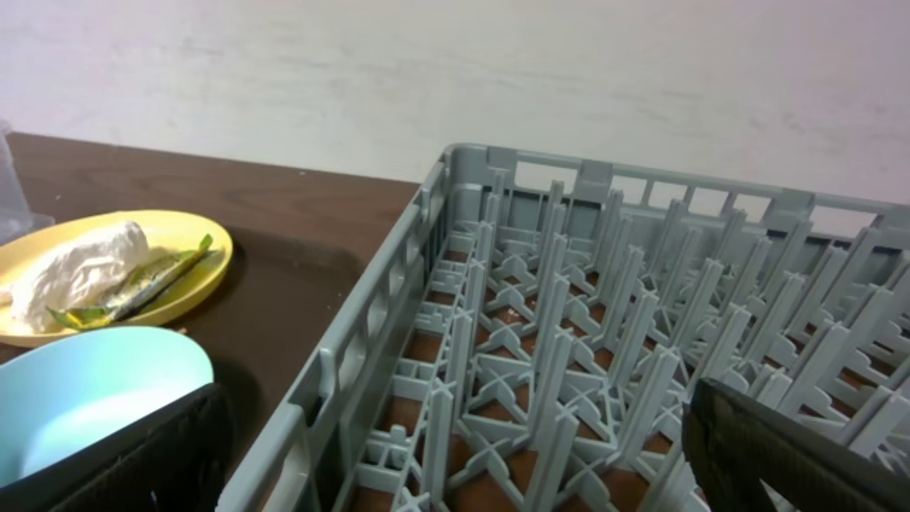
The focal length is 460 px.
The blue bowl @ 86,398 is located 271 millimeters from the end effector's fingertips.
